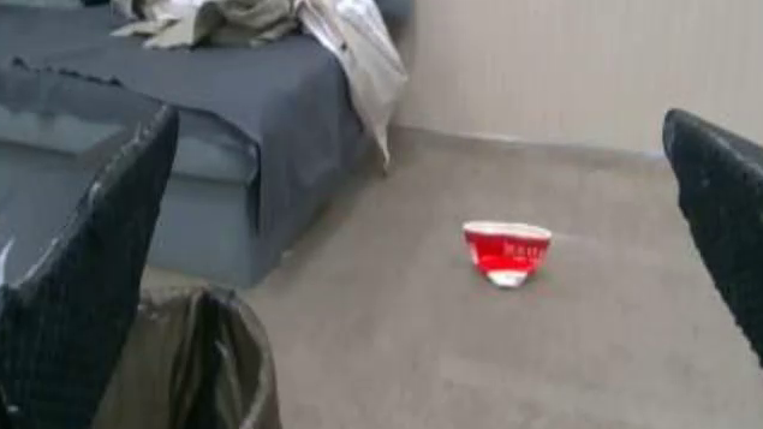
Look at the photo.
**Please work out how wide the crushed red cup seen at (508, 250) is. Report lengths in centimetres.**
12.7 cm

